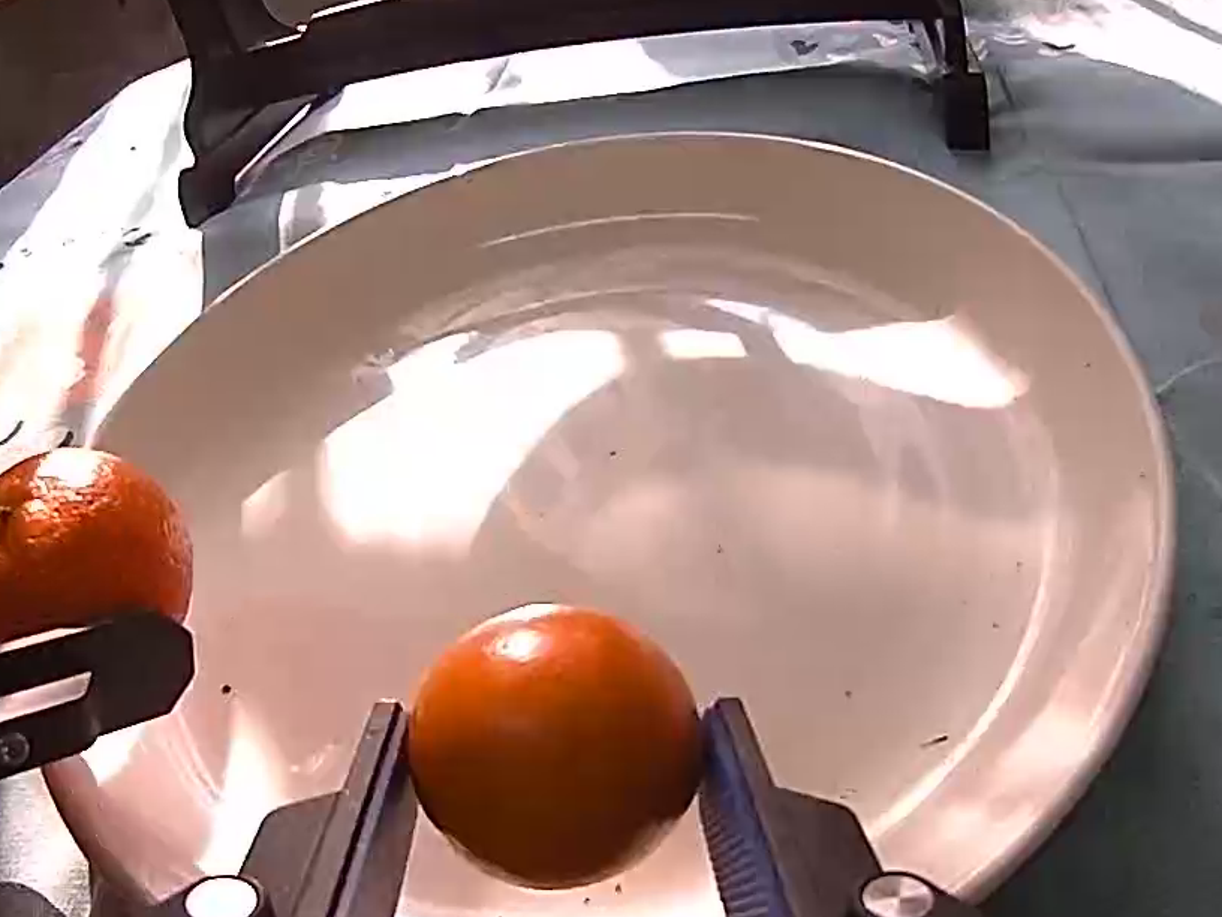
Query: is the tangerine at pixel (x=556, y=736) thinner than 0.5 inches across
Write 1 for yes and 0 for no.
Result: 0
Query: What's the depth of the white oval plate in this frame in inches? Roughly is fine.
Result: Looking through the camera, the white oval plate is about 9 inches away.
Query: Give me the depth of the tangerine at pixel (x=556, y=736). (Unit: inches) Roughly is fine.
Result: The picture puts the tangerine at pixel (x=556, y=736) at a depth of 4 inches.
